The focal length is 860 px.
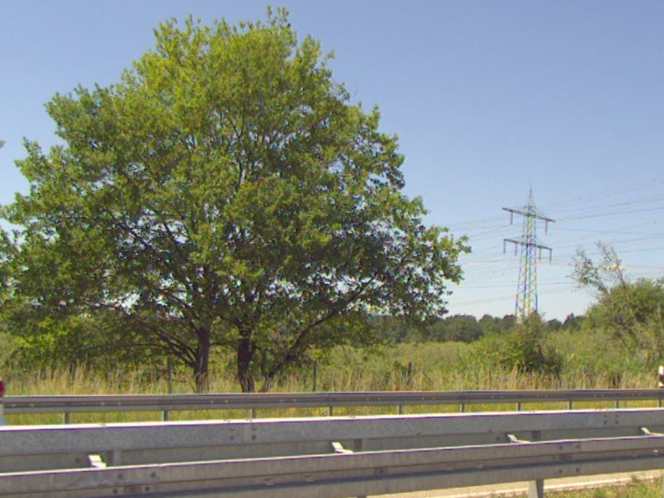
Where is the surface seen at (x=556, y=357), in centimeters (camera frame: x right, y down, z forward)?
(964, 454, 3771)

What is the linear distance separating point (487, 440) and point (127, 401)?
345 centimetres

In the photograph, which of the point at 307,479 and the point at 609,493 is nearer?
the point at 307,479

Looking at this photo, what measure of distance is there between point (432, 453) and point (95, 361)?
3.39 meters

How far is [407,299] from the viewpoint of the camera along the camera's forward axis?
3096 centimetres

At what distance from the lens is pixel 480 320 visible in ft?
124

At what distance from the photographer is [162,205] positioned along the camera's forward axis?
2866cm

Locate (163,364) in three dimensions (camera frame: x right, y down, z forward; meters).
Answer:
(-1.71, 1.12, 8.54)

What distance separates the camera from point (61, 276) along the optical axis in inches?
933

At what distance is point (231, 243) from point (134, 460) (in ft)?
59.7

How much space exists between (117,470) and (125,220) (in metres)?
21.7

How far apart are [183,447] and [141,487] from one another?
89 centimetres

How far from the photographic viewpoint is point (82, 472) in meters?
4.90

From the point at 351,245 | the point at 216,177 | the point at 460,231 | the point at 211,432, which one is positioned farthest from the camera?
the point at 460,231

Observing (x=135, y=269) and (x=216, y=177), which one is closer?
(x=216, y=177)

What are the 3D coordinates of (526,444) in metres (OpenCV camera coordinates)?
(1.60, 1.56, 7.15)

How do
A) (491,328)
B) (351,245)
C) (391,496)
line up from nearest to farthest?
(391,496), (351,245), (491,328)

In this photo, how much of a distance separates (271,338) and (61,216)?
1261 cm

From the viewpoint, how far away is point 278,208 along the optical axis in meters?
24.8

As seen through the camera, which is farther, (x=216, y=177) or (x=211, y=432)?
(x=216, y=177)

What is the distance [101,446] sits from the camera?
17.8ft

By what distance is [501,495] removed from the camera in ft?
26.8

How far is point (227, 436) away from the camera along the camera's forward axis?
576 centimetres
